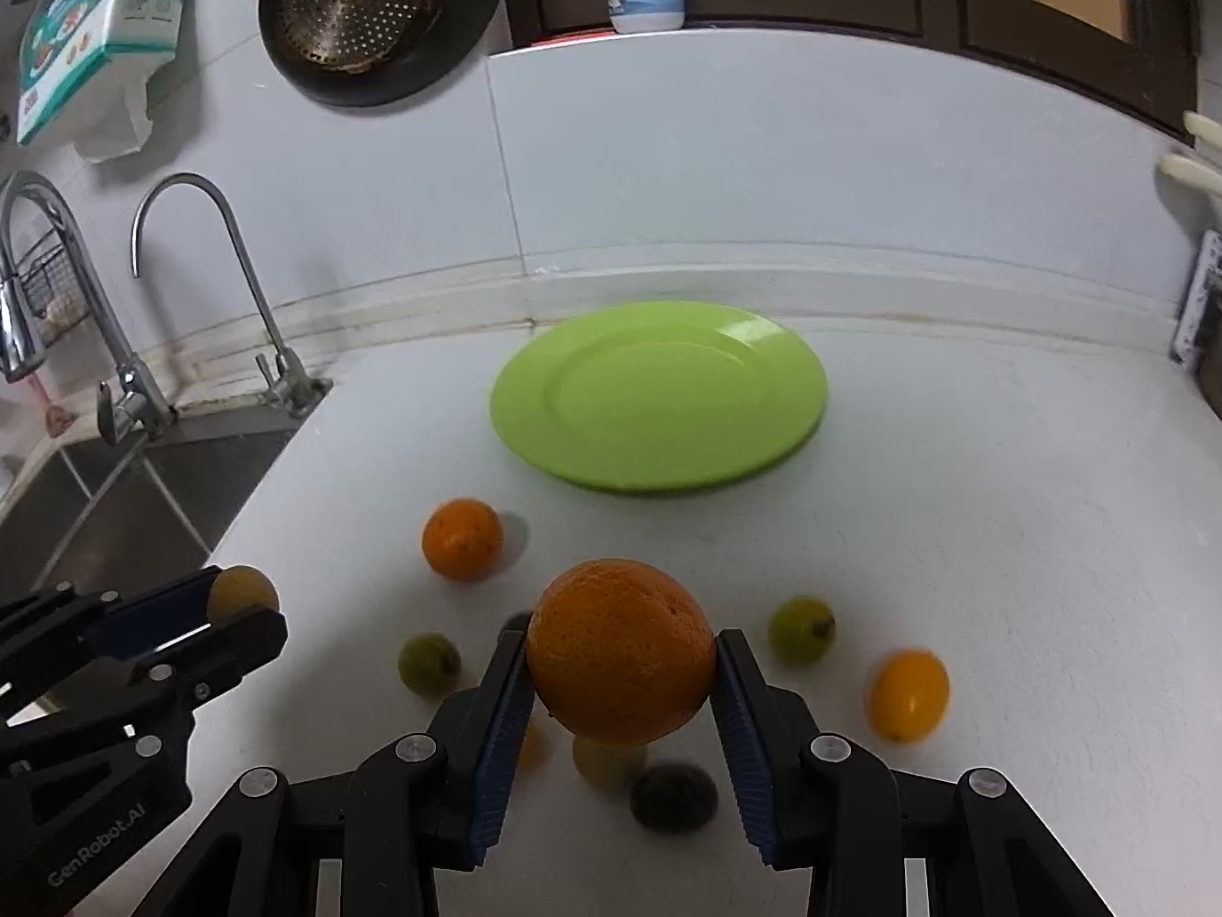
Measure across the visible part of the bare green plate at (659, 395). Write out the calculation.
Real size: about 21.4 cm
Opposite edges: (489, 401), (827, 392)
Size in the image = sqrt((827 - 489)^2 + (401 - 392)^2) = 338 px
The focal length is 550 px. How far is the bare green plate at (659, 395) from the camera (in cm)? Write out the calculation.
Depth = focal length * real size / size in the image = 550 * 21.4 / 338 = 34.8 cm
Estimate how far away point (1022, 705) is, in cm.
17.6
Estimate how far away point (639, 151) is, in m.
0.36
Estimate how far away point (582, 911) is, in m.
0.15
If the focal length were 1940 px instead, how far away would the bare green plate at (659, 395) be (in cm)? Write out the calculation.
Depth = focal length * real size / size in the image = 1940 * 21.4 / 338 = 122.8 cm
